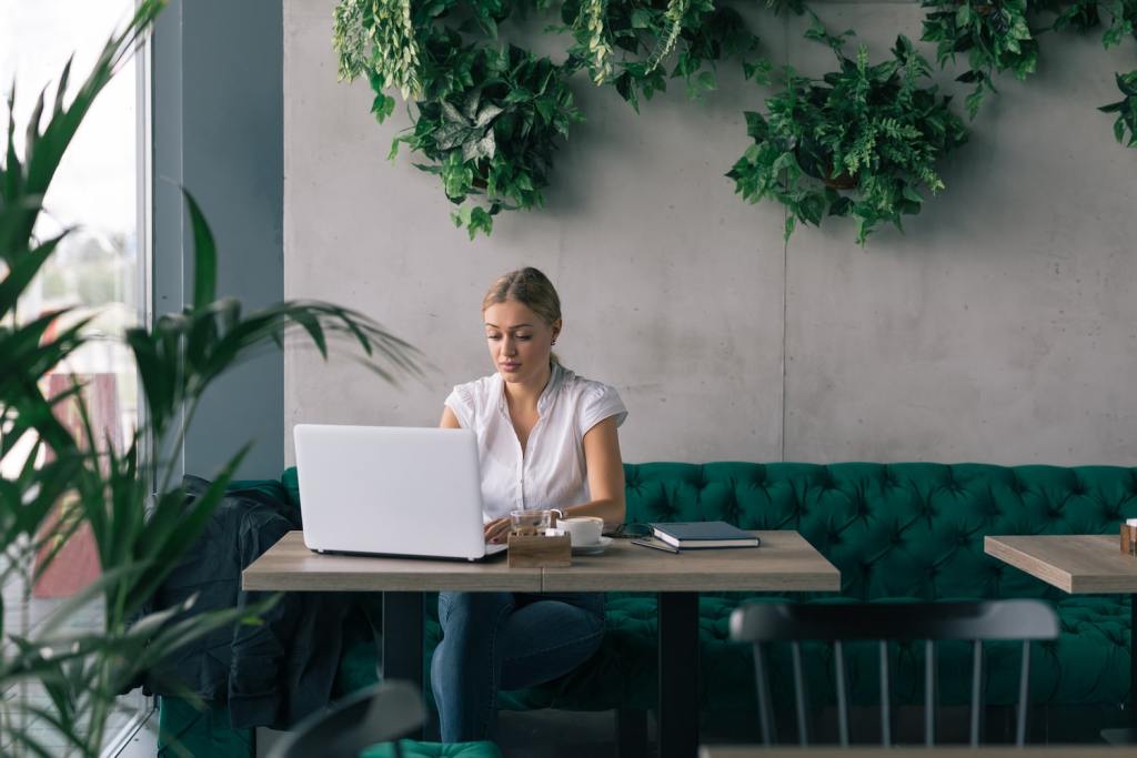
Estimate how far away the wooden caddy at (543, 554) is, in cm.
206.1
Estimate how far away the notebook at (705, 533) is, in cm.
226.6
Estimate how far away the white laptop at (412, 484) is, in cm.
207.4
